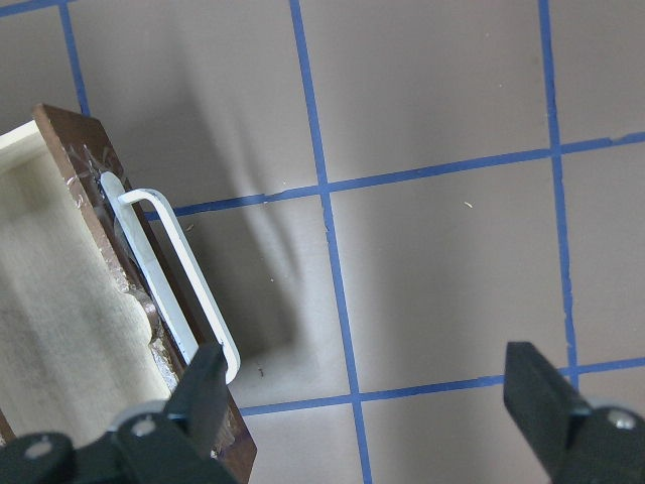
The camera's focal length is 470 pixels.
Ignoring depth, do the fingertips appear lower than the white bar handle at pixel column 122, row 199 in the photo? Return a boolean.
true
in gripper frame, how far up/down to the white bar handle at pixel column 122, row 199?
up 28 millimeters
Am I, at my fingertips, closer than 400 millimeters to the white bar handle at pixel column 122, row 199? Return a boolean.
true
